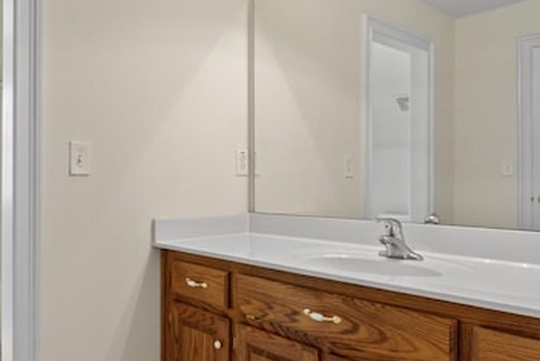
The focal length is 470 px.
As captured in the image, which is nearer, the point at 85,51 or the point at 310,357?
the point at 310,357

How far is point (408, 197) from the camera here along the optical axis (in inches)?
73.9

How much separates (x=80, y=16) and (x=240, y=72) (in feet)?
2.74

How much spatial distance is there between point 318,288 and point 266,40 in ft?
4.39

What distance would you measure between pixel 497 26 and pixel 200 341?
4.81 feet

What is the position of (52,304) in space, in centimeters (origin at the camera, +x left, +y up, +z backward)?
(77, -44, -152)

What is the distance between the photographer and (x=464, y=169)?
5.72ft

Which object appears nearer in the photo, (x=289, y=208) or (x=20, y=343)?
(x=20, y=343)

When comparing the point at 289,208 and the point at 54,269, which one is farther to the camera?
the point at 289,208

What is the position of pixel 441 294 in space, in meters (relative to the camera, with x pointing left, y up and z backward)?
(-0.37, -0.26, -1.11)

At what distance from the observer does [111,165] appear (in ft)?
5.62

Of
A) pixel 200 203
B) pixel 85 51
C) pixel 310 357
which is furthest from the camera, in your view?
pixel 200 203

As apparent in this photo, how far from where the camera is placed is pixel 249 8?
2.33 meters

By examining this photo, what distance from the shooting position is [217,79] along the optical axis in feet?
7.07

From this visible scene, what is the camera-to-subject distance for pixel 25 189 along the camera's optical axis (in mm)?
1451

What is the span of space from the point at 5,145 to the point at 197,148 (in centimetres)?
82

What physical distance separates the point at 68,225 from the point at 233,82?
3.47 feet

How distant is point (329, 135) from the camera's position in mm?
2122

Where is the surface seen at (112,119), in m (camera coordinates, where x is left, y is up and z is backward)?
(0.61, 0.24, -1.72)

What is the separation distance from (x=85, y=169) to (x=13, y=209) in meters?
0.30

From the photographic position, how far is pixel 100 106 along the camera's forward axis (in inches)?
66.5

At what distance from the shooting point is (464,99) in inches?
68.9

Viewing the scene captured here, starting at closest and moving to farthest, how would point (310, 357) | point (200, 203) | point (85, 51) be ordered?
1. point (310, 357)
2. point (85, 51)
3. point (200, 203)
